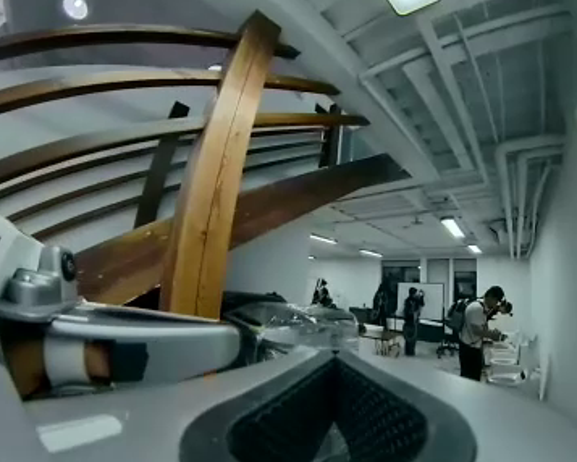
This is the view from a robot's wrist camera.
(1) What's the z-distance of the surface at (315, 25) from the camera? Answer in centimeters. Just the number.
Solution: 94.0
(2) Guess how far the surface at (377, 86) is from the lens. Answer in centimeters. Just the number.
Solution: 123.1
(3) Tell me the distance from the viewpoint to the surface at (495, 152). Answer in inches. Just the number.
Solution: 48.4
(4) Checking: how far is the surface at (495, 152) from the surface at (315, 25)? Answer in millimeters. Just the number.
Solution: 1382
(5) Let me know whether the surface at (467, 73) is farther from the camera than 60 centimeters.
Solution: yes
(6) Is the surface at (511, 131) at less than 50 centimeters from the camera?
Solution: no
